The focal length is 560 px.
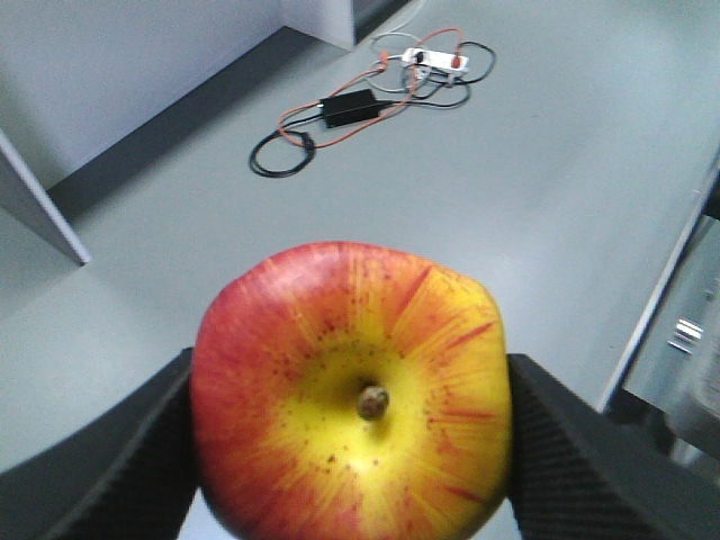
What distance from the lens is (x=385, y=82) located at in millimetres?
1867

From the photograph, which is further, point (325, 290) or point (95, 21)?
point (95, 21)

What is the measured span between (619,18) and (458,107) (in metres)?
0.808

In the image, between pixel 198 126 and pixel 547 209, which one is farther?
pixel 198 126

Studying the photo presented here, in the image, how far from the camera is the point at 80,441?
83 millimetres

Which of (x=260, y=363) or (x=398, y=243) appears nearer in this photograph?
(x=260, y=363)

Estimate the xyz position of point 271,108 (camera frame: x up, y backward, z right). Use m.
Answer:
(0.470, -1.800, -0.281)

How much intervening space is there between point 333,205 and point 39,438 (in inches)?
34.17

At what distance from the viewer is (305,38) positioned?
204.5cm

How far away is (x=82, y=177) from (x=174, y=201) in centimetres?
31.2

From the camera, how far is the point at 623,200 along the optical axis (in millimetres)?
1515

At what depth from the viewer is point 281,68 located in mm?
1937

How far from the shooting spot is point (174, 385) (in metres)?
0.099

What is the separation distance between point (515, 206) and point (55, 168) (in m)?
1.299

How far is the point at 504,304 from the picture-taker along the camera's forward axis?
1319 mm

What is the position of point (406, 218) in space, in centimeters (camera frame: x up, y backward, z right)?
(9.3, -149.6, 13.0)

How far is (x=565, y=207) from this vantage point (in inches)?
59.21

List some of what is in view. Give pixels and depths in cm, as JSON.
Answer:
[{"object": "grey floor", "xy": [563, 169], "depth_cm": 159.3}, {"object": "apple", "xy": [351, 394], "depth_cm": 10.3}]
